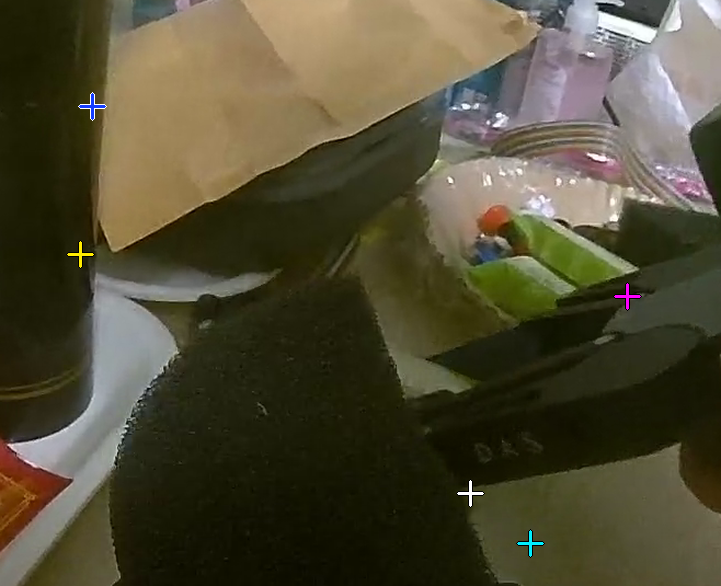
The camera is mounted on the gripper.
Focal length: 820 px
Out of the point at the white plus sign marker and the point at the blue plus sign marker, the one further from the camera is the point at the white plus sign marker.
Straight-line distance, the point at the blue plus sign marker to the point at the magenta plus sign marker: 18.8 centimetres.
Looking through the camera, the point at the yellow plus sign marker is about 26.5 centimetres away.
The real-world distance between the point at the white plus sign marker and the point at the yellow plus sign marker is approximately 16.6 centimetres.
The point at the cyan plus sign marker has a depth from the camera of 28.0 centimetres.
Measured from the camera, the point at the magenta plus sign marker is 27.2 centimetres away.
